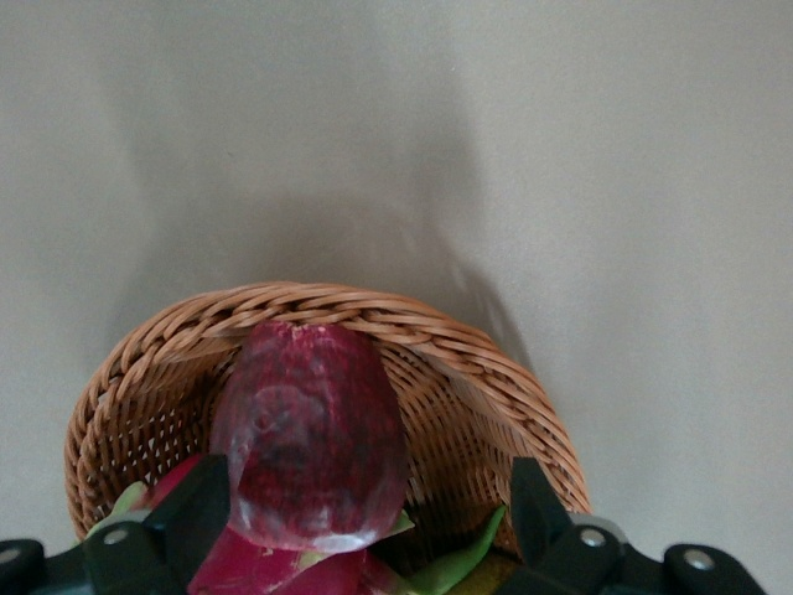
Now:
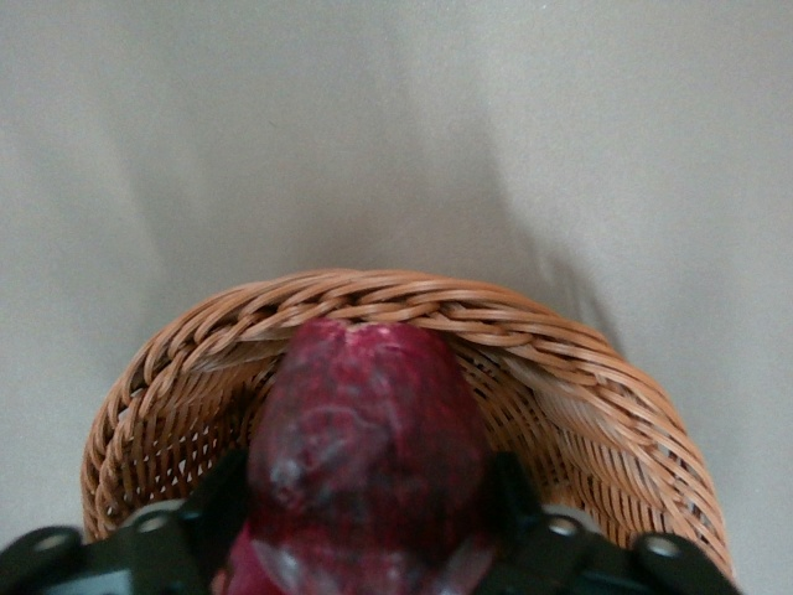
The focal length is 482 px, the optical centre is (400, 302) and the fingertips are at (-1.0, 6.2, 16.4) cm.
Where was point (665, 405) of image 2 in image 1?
[538, 391]
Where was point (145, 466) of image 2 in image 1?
[119, 442]
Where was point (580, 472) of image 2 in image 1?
[489, 447]
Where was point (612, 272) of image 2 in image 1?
[519, 281]
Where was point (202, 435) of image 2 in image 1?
[169, 417]
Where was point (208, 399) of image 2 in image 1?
[174, 385]
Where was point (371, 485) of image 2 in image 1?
[310, 441]
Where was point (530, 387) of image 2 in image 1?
[447, 376]
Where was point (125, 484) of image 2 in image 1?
[103, 456]
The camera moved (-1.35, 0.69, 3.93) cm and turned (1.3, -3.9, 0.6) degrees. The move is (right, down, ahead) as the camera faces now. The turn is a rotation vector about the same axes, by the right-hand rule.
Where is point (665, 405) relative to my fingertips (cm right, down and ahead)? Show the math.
Match in image 1: (538, 391)
Lens distortion: small
With the camera's turn undone = (538, 391) rotated by (-1.3, 3.9, -0.6) degrees = (576, 403)
Parallax in x = 576 - 665 = -89 px
Pixels from centre = 576 - 400 = 176 px
Depth = (focal length · move right - pixels from centre · move ahead) / parallax = (482 · (-1.35) - 176 · 3.93) / (-89) = (-650.7 - 691.68) / (-89) = -1342.38 / (-89) = 15.1 cm
Right of the camera = (x - centre x) · depth / focal length = (665 - 400) · 15.1 / 482 = 8.3 cm
Down from the camera = (y - centre y) · depth / focal length = (405 - 302) · 15.1 / 482 = 3.2 cm
Offset = (right, down, depth) - fingertips = (8.3, 3.2, 15.1) - (-1.0, 6.2, 16.4) = (9.3, -3.0, -1.3) cm
Between the fingers? no
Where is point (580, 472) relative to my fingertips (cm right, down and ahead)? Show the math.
Match in image 1: (489, 447)
Lens distortion: small
With the camera's turn undone = (489, 447) rotated by (-1.3, 3.9, -0.6) degrees = (526, 460)
Parallax in x = 526 - 580 = -54 px
Pixels from centre = 526 - 400 = 126 px
Depth = (focal length · move right - pixels from centre · move ahead) / parallax = (482 · (-1.35) - 126 · 3.93) / (-54) = (-650.7 - 495.18) / (-54) = -1145.88 / (-54) = 21.2 cm
Right of the camera = (x - centre x) · depth / focal length = (580 - 400) · 21.2 / 482 = 7.9 cm
Down from the camera = (y - centre y) · depth / focal length = (472 - 302) · 21.2 / 482 = 7.5 cm
Offset = (right, down, depth) - fingertips = (7.9, 7.5, 21.2) - (-1.0, 6.2, 16.4) = (8.9, 1.3, 4.8) cm
Between the fingers? no
